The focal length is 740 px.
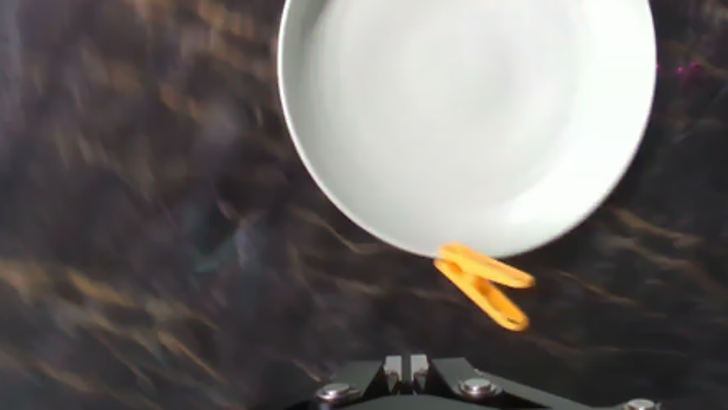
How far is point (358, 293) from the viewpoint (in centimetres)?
40.6

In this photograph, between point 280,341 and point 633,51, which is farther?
point 280,341

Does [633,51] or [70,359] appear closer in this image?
[633,51]

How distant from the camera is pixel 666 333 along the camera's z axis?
389mm

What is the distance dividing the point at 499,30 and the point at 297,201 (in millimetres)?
144

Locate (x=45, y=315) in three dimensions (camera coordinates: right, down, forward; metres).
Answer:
(-0.172, 0.059, 0.423)

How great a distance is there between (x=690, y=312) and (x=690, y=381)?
3.6 centimetres

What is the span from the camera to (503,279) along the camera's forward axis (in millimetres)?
377

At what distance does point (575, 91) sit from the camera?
1.260ft

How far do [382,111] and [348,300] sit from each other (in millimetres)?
104

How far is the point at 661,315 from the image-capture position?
389 millimetres

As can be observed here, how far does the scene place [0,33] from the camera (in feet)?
1.40

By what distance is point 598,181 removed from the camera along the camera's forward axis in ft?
1.22

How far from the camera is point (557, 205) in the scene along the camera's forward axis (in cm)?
38.5

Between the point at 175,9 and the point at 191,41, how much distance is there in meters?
0.02

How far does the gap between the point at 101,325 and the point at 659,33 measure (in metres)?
0.34

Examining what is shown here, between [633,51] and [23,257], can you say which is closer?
[633,51]

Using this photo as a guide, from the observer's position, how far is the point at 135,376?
0.42 metres

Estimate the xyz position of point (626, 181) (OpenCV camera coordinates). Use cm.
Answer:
(14.1, -1.2, 39.2)

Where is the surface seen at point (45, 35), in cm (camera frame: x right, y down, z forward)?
(-17.6, -9.4, 42.4)

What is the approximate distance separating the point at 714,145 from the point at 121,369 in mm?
342
